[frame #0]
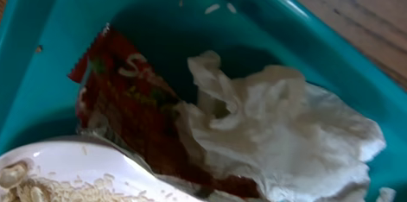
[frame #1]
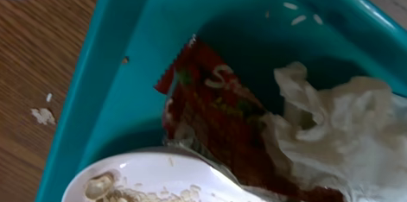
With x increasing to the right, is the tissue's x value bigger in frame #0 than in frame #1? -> no
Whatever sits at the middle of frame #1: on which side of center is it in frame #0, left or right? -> left
